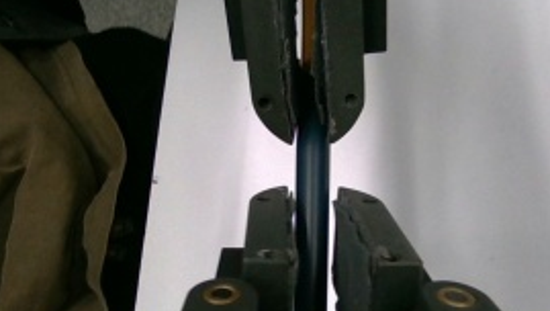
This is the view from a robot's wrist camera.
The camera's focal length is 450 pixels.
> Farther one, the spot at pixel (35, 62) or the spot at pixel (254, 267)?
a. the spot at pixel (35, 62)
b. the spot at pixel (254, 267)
a.
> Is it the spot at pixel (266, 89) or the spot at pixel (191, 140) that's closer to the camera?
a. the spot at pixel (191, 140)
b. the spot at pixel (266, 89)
b.
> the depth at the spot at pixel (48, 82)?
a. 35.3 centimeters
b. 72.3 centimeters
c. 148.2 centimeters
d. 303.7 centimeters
a.
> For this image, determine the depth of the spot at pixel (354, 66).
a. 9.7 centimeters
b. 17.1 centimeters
a.
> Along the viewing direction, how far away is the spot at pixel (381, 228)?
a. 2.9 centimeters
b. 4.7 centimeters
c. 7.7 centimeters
c.
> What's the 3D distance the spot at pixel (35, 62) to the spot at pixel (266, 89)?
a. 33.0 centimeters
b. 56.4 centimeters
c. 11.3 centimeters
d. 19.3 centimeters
a.
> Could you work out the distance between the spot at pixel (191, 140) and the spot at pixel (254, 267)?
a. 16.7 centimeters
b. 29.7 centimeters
a.
